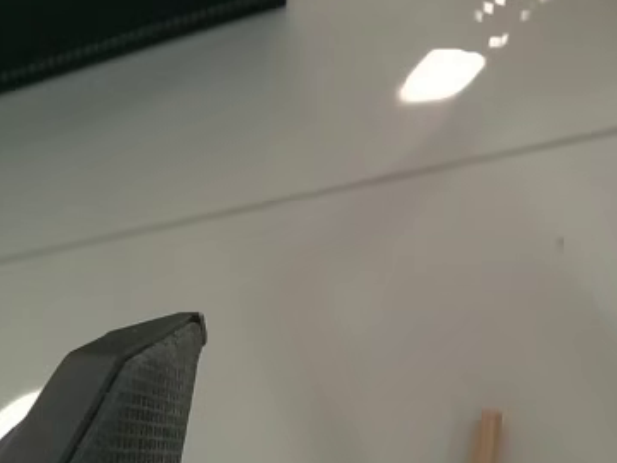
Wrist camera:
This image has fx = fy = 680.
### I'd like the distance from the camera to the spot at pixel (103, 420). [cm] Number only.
6.8

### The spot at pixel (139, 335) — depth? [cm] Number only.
8.8

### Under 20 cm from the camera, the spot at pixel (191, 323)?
yes

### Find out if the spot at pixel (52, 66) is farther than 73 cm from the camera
no

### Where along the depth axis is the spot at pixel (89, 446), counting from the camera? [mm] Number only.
65

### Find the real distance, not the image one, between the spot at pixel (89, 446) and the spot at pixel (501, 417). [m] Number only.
0.160

